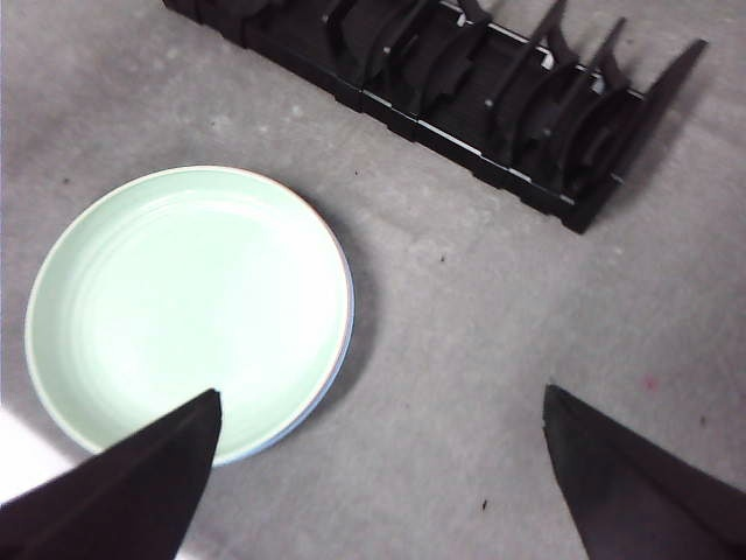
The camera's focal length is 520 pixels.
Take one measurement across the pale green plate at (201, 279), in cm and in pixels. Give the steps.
True span: about 20.5 cm
Opposite edges: (31, 297), (350, 328)
Span in pixels = sqrt((350 - 31)^2 + (328 - 297)^2) = 321 px
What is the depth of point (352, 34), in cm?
40.3
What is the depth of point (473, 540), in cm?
31.9
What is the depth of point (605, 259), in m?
0.369
